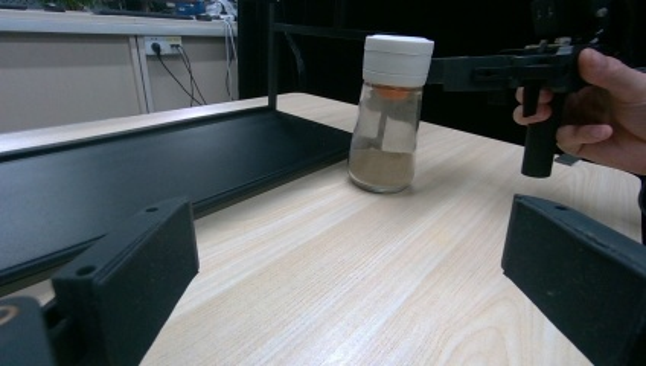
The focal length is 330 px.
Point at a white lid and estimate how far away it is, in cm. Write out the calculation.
Pixel: (398, 55)
Edges: (365, 58), (430, 63)
Apparent span = sqrt((430 - 365)^2 + (63 - 58)^2) = 65 px
Actual span: about 5.4 cm
Depth = focal length * actual span / apparent span = 330 * 5.4 / 65 = 27.4 cm
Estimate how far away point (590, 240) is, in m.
0.07
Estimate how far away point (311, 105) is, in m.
0.65
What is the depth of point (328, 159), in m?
0.37
